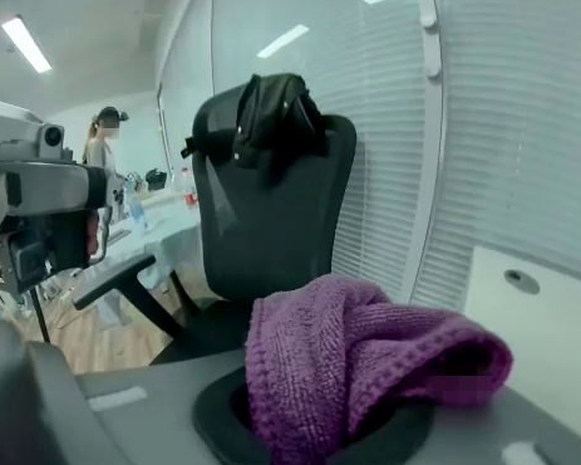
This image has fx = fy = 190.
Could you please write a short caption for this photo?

Purple cloth and office chair in a workspace

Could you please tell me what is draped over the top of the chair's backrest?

A black, crumpled item

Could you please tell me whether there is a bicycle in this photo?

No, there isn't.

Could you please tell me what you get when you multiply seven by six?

Seven multiplied by six is forty-two.

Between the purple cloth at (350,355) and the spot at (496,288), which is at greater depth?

the spot at (496,288)

